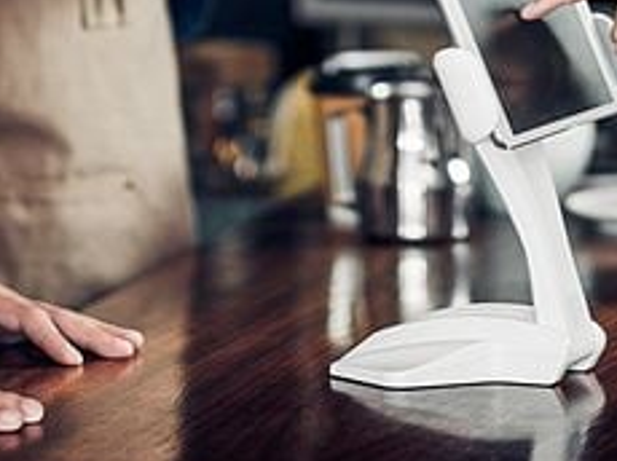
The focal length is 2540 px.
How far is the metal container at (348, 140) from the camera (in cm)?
256.4
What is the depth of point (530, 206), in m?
1.815
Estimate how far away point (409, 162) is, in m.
2.393
